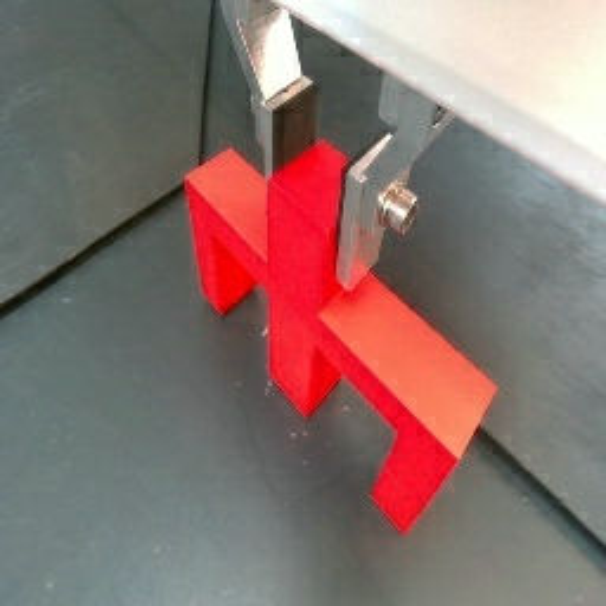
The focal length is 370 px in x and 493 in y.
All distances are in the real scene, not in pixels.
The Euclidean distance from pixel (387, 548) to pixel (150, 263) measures 19.7 cm.
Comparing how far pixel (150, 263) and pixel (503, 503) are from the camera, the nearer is pixel (503, 503).
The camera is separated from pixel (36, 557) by 16.4 cm.
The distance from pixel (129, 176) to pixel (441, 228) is 21.4 cm.
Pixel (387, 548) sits 17.2 cm from the camera.
